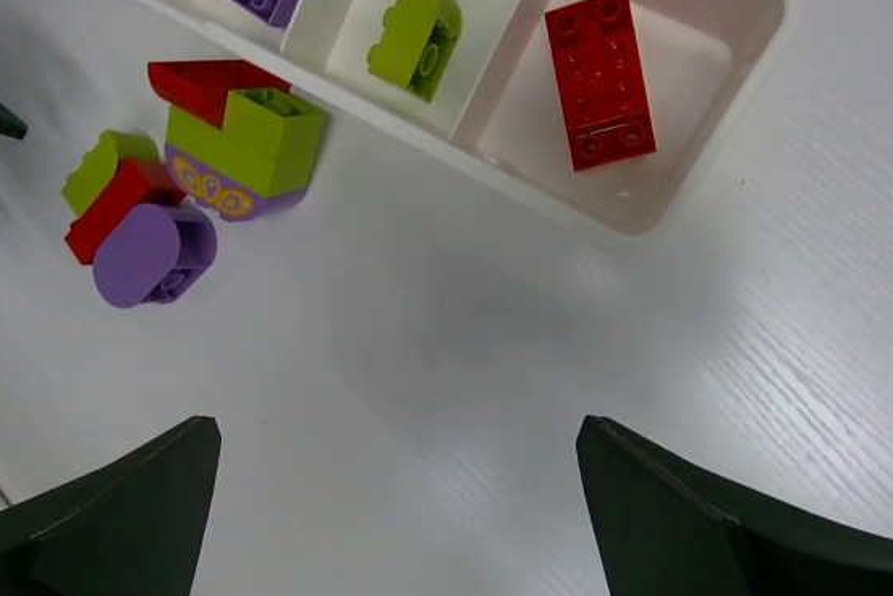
The gripper is over the glossy red rectangular brick at (596, 54) and must go to the smooth yellow-green brick at (117, 146). Which way across the image should it move, left or right? Format: JSON
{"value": "left"}
In a horizontally mirrored copy of this shot, the smooth yellow-green brick at (117, 146) sits on which side of the glossy red rectangular brick at (596, 54), left or right? Format: JSON
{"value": "right"}
Suppose the planner flips the frame vertically. Which side, left or right, holds the white plastic tray at (714, 8)? Format: JSON
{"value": "right"}
